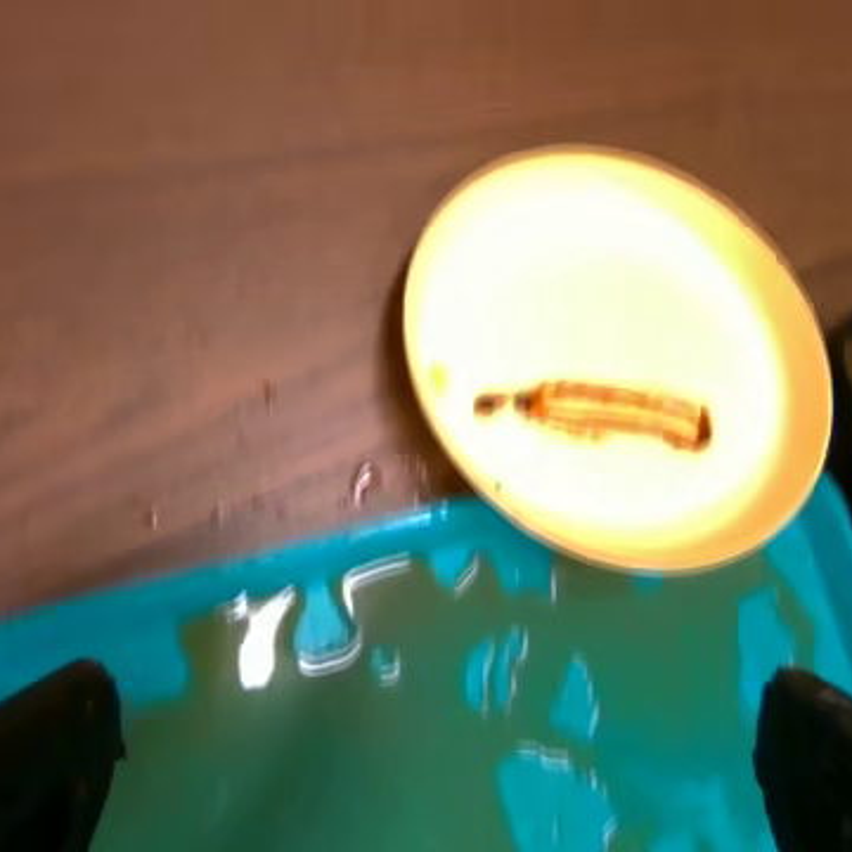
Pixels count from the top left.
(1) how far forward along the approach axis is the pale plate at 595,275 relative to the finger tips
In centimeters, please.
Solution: 26.5 cm
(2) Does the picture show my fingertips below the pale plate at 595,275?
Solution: yes
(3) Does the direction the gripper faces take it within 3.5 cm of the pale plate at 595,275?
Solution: no
